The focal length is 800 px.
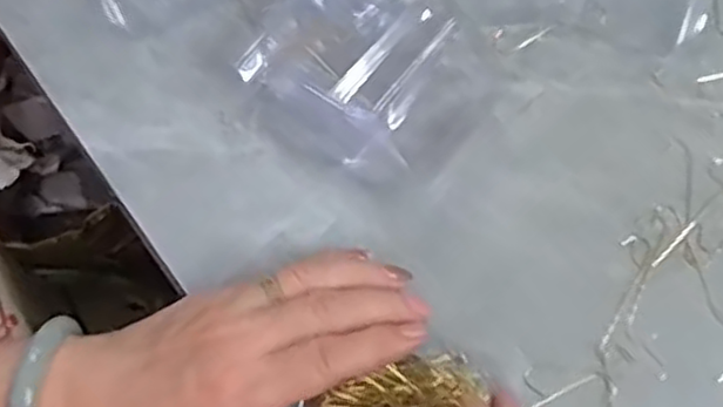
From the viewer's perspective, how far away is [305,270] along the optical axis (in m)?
0.35

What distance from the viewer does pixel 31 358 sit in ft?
1.10

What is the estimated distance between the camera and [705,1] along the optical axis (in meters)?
0.43

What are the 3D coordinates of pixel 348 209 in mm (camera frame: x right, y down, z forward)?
(-7, 3, 392)

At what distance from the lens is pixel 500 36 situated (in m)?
0.42

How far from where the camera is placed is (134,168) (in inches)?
15.59

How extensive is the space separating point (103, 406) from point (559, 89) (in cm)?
26.5

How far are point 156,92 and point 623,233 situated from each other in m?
0.24

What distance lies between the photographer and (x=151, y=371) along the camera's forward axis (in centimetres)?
33.2

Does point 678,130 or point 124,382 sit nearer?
point 124,382

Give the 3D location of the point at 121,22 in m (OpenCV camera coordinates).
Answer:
(-0.129, -0.097, 0.416)

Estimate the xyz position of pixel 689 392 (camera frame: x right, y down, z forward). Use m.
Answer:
(0.146, 0.084, 0.373)

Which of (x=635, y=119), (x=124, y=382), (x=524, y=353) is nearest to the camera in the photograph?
(x=124, y=382)

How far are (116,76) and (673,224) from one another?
0.29 metres

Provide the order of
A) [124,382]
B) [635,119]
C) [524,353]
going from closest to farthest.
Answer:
[124,382], [524,353], [635,119]

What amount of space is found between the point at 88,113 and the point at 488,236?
0.696 ft

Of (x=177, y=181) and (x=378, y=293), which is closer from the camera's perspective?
(x=378, y=293)

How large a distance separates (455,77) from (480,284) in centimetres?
10.6

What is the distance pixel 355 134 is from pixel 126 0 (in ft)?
0.48

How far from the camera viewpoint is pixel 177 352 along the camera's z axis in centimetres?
33.3

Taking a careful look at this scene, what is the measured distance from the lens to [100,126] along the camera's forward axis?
0.40 metres

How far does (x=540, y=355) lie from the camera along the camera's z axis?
1.224ft
